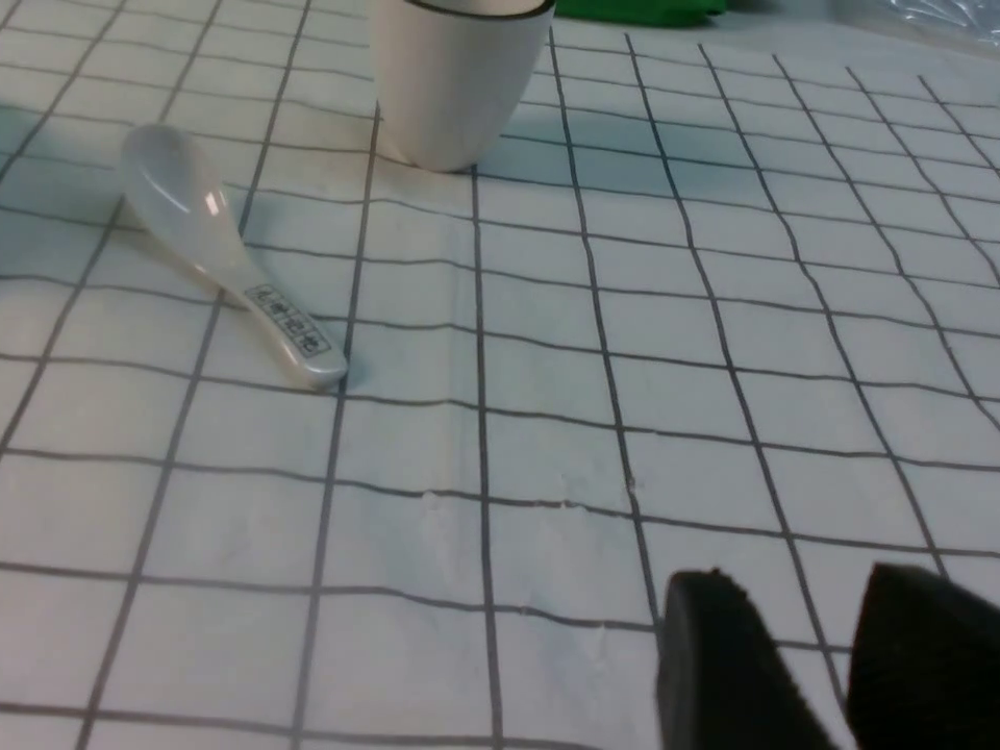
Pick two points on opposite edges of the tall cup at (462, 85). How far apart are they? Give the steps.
Real size ≈ 6.5 cm
Edges: (376, 85), (527, 85)
Size in the image = 527 - 376 = 151 px
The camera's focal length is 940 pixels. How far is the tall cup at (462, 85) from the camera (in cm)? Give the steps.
Depth = focal length · real size / size in the image = 940 · 6.5 / 151 = 40.5 cm
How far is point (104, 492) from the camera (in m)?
0.265
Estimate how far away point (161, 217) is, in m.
0.344
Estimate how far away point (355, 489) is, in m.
0.279
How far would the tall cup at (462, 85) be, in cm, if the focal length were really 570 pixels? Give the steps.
Depth = focal length · real size / size in the image = 570 · 6.5 / 151 = 24.5 cm
